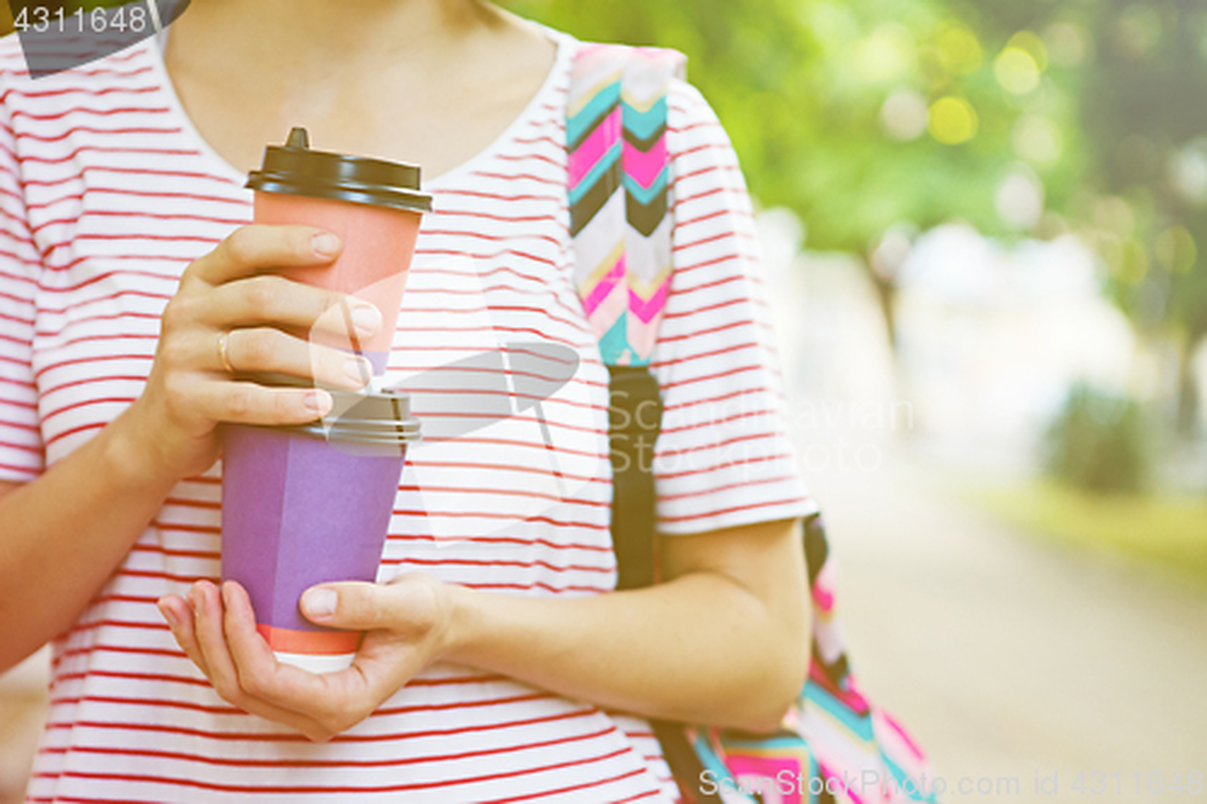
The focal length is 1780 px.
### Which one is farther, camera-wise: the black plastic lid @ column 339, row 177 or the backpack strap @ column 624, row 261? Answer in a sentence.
The backpack strap is more distant.

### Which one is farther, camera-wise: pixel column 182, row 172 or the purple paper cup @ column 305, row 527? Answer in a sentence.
Pixel column 182, row 172 is more distant.

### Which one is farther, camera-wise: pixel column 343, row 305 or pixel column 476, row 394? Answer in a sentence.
Pixel column 476, row 394 is more distant.

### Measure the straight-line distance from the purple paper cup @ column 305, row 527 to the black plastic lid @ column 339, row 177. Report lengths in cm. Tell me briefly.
About 17.9 cm apart.

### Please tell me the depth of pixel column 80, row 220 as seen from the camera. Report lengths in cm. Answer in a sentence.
I'd say 107.2 cm.

